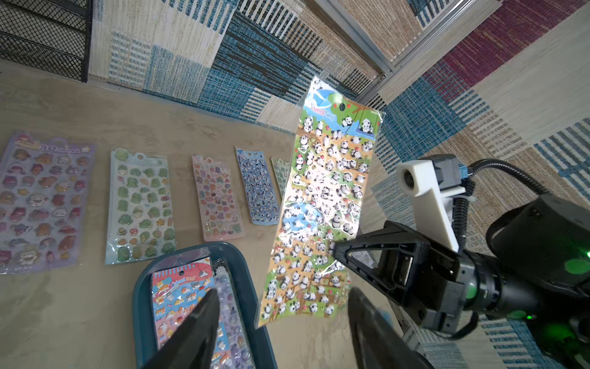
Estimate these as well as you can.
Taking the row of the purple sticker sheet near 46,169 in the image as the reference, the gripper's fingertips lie below it.
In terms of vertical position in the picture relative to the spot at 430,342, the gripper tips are further up.
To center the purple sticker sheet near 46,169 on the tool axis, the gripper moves 35.4 centimetres left and 3.8 centimetres down.
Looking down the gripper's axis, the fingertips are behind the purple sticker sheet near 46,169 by 21.6 centimetres.
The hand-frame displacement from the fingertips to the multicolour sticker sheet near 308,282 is 2.3 centimetres right, 9.5 centimetres down and 8.1 centimetres forward.
